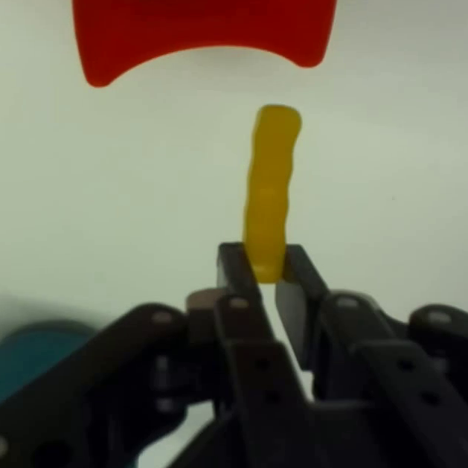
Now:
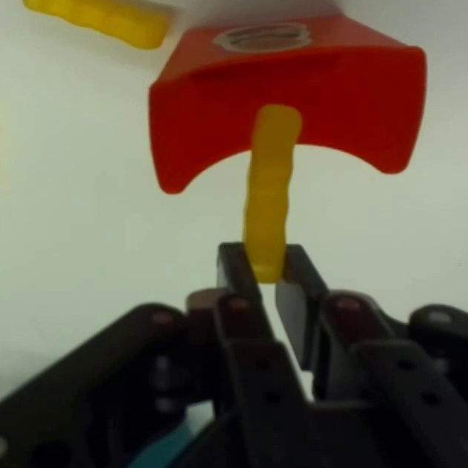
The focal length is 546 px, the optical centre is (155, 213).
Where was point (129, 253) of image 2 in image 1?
[73, 182]
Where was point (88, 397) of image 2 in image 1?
on the gripper
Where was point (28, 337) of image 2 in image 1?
out of view
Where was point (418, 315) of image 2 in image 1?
on the gripper
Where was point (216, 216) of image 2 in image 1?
[158, 143]
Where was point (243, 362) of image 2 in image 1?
on the gripper
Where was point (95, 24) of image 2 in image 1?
out of view
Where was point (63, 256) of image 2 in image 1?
[8, 184]
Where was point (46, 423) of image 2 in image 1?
on the gripper
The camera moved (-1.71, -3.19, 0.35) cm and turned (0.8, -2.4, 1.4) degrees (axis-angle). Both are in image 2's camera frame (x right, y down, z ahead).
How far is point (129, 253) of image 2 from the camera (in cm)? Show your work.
Same point in image 1: (73, 182)
Lens distortion: small
Without the rotation = (73, 182) rotated by (-0.8, 2.4, -1.4) degrees = (96, 192)
Disparity in y = 192 − 253 = -61 px
Pixels from centre = 192 − 213 = -21 px
Depth = (focal length × move down − pixels from centre × move ahead) / disparity = (546 × (-3.19) − (-21) × 0.35) / (-61) = (-1741.74 − (-7.35)) / (-61) = -1734.39 / (-61) = 28.4 cm
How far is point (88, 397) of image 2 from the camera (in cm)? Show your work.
Same point in image 1: it moves with the camera, so can't triangulate
Depth ≈ 9.6 cm
